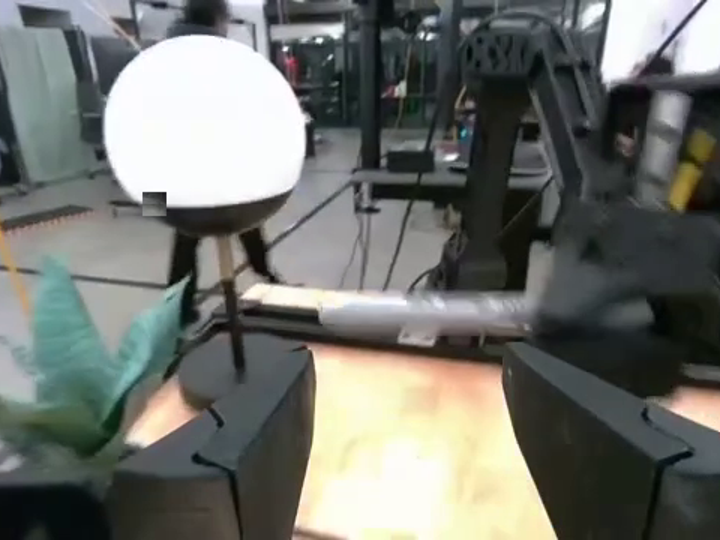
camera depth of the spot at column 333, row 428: 21 inches
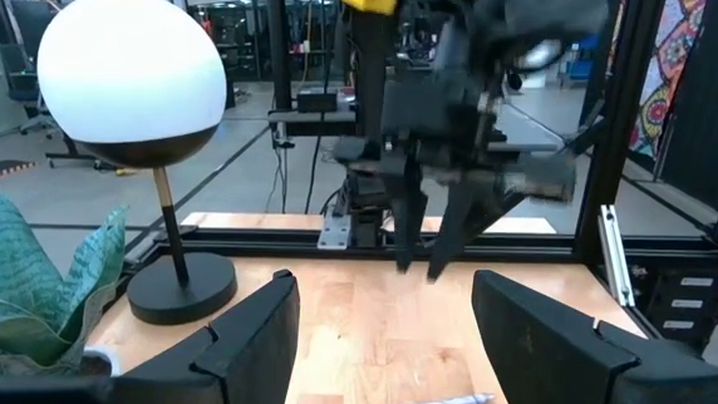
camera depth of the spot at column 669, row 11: 127 inches
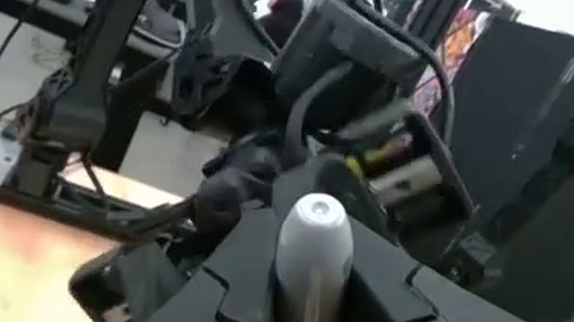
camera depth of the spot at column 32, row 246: 21 inches
